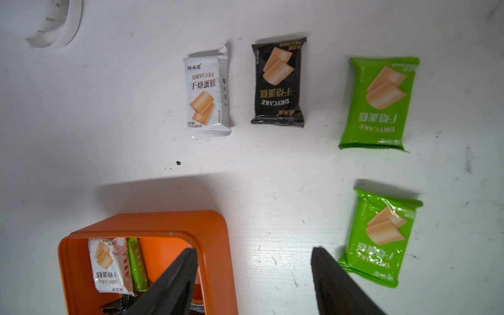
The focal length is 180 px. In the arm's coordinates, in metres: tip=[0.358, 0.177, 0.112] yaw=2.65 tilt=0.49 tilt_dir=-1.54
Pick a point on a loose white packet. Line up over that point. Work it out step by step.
Loose white packet: pixel (208, 95)
Where the gripper would land: (276, 201)
Gap right in the picture ≈ -0.073 m
Gap up in the picture ≈ 0.106 m
Picture right, in the arm's axes = (cos(yaw), sin(yaw)) = (cos(2.65), sin(2.65)) = (-0.882, 0.472)
Picture up, in the arm's axes = (-sin(yaw), cos(yaw)) = (-0.472, -0.882)
Move = gap right × picture right + gap up × picture up = -0.073 × (-0.882, 0.472) + 0.106 × (-0.472, -0.882) = (0.014, -0.128) m
Target = tip + move = (0.358, 0.177) + (0.014, -0.128) = (0.372, 0.049) m
Distance to move = √(0.014² + (-0.128)²) = 0.129 m
Already lined up (within 0.02 m)? 0.129 ≥ 0.02, so no
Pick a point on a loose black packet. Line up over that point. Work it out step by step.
Loose black packet: pixel (278, 83)
Where the gripper would land: (276, 201)
Gap right in the picture ≈ 0.002 m
Gap up in the picture ≈ 0.113 m
Picture right, in the arm's axes = (cos(yaw), sin(yaw)) = (cos(2.65), sin(2.65)) = (-0.882, 0.472)
Picture up, in the arm's axes = (-sin(yaw), cos(yaw)) = (-0.472, -0.882)
Move = gap right × picture right + gap up × picture up = 0.002 × (-0.882, 0.472) + 0.113 × (-0.472, -0.882) = (-0.055, -0.099) m
Target = tip + move = (0.358, 0.177) + (-0.055, -0.099) = (0.303, 0.078) m
Distance to move = √((-0.055)² + (-0.099)²) = 0.113 m
Already lined up (within 0.02 m)? 0.113 ≥ 0.02, so no
